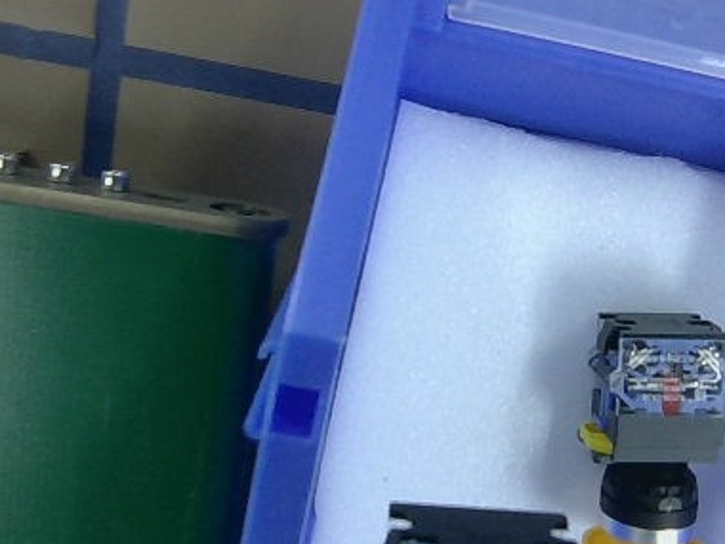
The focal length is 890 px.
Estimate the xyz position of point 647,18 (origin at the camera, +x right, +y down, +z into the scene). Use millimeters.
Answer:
(75, -66, 229)

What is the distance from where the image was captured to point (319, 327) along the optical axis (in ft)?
0.556

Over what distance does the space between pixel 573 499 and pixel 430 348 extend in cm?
7.2

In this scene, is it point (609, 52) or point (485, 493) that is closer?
point (609, 52)

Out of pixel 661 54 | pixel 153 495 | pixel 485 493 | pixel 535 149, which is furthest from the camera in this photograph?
pixel 485 493

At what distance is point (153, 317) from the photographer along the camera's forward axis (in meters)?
0.237

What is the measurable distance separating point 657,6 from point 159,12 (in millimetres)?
155

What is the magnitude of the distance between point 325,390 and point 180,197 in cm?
10.1

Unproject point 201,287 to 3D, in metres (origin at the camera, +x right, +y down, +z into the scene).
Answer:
(-0.042, 0.004, 0.235)

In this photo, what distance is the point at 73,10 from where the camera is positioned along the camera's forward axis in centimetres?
29.1

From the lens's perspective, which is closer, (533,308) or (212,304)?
(212,304)

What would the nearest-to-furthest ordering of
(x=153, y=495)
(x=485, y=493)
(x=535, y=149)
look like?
(x=153, y=495)
(x=535, y=149)
(x=485, y=493)

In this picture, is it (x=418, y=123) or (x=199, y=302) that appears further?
(x=418, y=123)

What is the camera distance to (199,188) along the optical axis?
11.90 inches

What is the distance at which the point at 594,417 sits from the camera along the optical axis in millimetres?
275

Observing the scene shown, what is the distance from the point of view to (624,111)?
0.815ft

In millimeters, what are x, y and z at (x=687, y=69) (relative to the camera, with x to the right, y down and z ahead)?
(84, -52, 225)

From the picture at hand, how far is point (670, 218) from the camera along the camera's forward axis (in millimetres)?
273

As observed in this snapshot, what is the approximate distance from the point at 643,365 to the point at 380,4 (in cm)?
12.5

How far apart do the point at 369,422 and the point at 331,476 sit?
0.022m

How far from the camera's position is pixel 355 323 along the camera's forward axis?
0.281m

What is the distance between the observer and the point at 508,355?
0.283 m
